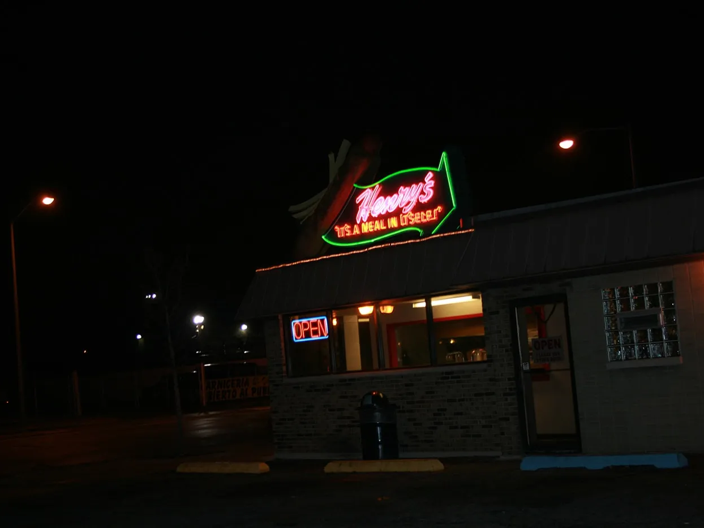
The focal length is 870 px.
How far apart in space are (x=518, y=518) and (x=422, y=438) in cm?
594

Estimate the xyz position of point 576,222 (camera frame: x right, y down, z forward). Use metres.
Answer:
(3.21, -0.59, 12.47)

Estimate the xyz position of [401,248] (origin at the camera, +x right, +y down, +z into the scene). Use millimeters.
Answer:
(838, -259, 14775)

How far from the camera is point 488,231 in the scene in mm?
13522

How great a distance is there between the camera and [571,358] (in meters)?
13.1

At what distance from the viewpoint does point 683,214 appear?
37.6ft

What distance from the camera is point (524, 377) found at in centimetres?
1370

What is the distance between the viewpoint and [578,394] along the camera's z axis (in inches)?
513

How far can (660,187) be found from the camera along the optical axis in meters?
12.0

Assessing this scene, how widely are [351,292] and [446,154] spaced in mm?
2929

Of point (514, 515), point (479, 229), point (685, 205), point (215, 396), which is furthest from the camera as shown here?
point (215, 396)

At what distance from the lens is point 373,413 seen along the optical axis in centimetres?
1418

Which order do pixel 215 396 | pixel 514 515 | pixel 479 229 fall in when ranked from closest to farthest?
1. pixel 514 515
2. pixel 479 229
3. pixel 215 396

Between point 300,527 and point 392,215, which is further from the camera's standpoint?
point 392,215

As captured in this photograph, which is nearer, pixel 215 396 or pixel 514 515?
pixel 514 515

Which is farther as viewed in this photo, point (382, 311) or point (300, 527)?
point (382, 311)

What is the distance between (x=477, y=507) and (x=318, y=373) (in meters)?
7.00

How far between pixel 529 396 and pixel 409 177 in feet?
13.6

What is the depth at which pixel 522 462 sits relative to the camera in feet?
40.0

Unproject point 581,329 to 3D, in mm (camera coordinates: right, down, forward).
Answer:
(3423, 971, 12995)

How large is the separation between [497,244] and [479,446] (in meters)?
3.28

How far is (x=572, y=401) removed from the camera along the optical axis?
13.5 m

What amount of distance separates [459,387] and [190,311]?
12097mm
